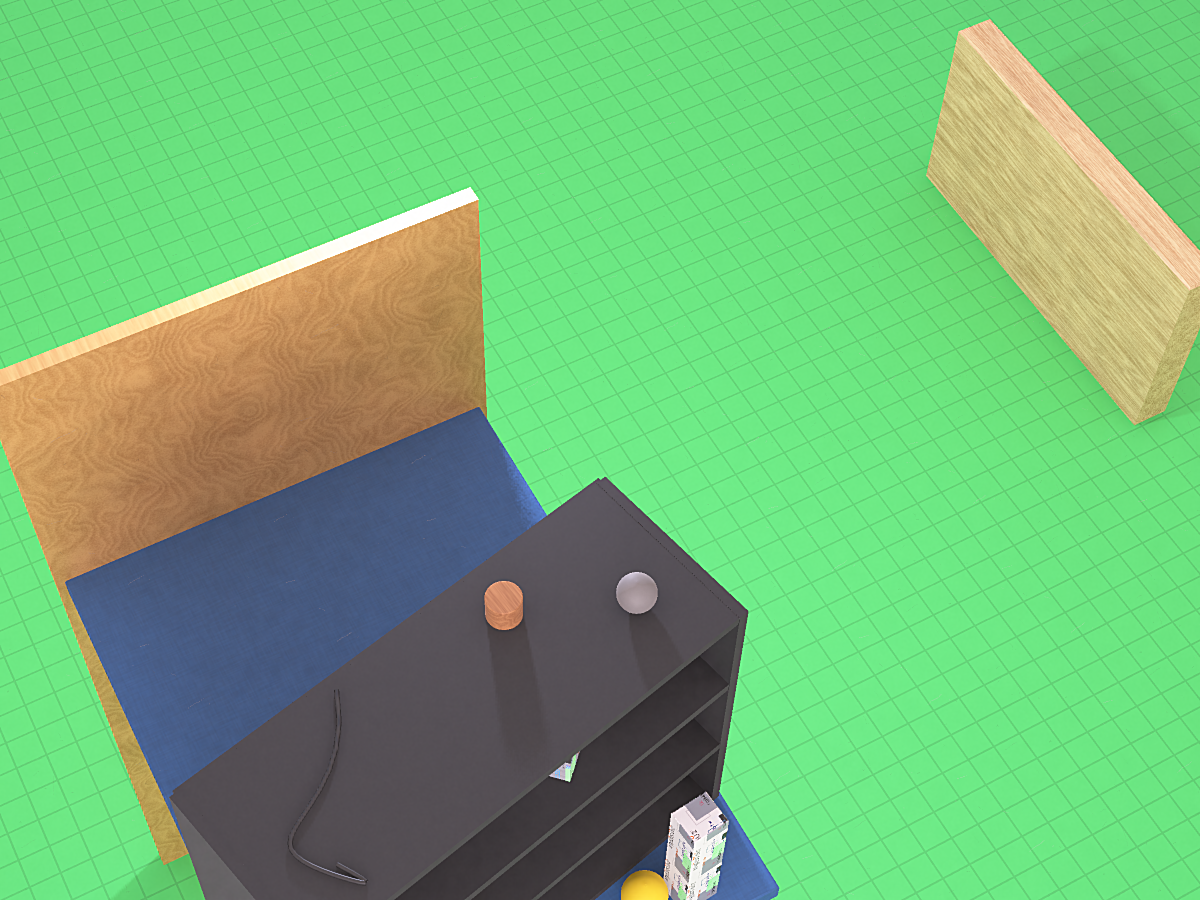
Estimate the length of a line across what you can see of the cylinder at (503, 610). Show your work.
Physical size ≈ 4.6 cm
Edge pixels: (503, 581), (503, 629)
Size in the image = 629 − 581 = 48 px
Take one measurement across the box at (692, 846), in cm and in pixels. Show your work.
Physical size ≈ 5.8 cm
Edge pixels: (668, 843), (723, 850)
Size in the image = √((723 − 668)² + (850 − 843)²) = 55 px
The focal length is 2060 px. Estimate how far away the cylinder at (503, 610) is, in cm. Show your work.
Depth = focal length × physical size / size in the image = 2060 × 4.6 / 48 = 197.4 cm
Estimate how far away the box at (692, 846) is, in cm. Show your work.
Depth = focal length × physical size / size in the image = 2060 × 5.8 / 55 = 217.2 cm
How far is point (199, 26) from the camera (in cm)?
419.5
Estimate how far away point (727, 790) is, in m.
3.264
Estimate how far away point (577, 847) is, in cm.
214.1
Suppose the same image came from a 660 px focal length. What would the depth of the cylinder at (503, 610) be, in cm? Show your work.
Depth = focal length × physical size / size in the image = 660 × 4.6 / 48 = 63.2 cm
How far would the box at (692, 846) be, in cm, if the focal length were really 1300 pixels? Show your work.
Depth = focal length × physical size / size in the image = 1300 × 5.8 / 55 = 137.1 cm
